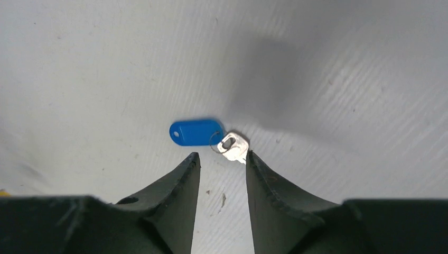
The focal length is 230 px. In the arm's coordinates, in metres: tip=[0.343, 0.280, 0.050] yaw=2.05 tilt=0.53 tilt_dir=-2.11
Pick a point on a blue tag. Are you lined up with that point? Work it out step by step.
Blue tag: pixel (195, 132)
Going straight down, the gripper lands at: (234, 135)
Gap right in the image ≈ -0.034 m
Gap up in the image ≈ -0.002 m
Image right, in the arm's axes = (cos(yaw), sin(yaw)) = (cos(2.05), sin(2.05)) = (-0.461, 0.887)
Image up, in the arm's axes = (-sin(yaw), cos(yaw)) = (-0.887, -0.461)
Move = gap right × image right + gap up × image up = -0.034 × (-0.461, 0.887) + (-0.002) × (-0.887, -0.461) = (0.017, -0.029) m
New position = tip + move = (0.343, 0.280) + (0.017, -0.029) = (0.360, 0.251) m
Length of the move = √(0.017² + (-0.029)²) = 0.034 m
Lined up (within 0.02 m)? 0.034 ≥ 0.02, so no
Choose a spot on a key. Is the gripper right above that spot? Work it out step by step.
Key: pixel (234, 153)
Going straight down, the gripper lands at: (234, 135)
Gap right in the image ≈ -0.001 m
Gap up in the image ≈ -0.017 m
Image right, in the arm's axes = (cos(yaw), sin(yaw)) = (cos(2.05), sin(2.05)) = (-0.461, 0.887)
Image up, in the arm's axes = (-sin(yaw), cos(yaw)) = (-0.887, -0.461)
Move = gap right × image right + gap up × image up = -0.001 × (-0.461, 0.887) + (-0.017) × (-0.887, -0.461) = (0.016, 0.007) m
New position = tip + move = (0.343, 0.280) + (0.016, 0.007) = (0.359, 0.287) m
Length of the move = √(0.016² + 0.007²) = 0.017 m
Lined up (within 0.02 m)? 0.017 < 0.02, so yes
